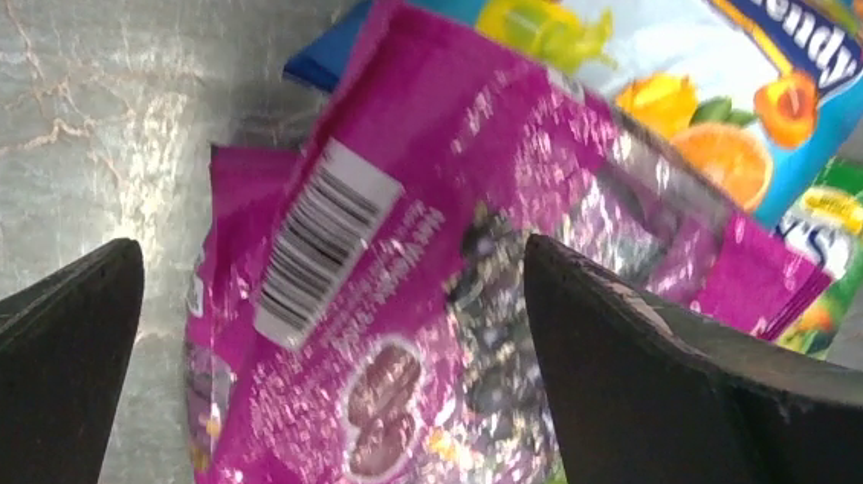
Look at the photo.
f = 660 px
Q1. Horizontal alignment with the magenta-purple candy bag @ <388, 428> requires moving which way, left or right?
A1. right

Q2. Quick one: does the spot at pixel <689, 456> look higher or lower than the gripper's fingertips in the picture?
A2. lower

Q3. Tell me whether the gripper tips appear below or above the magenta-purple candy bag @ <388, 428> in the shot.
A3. above

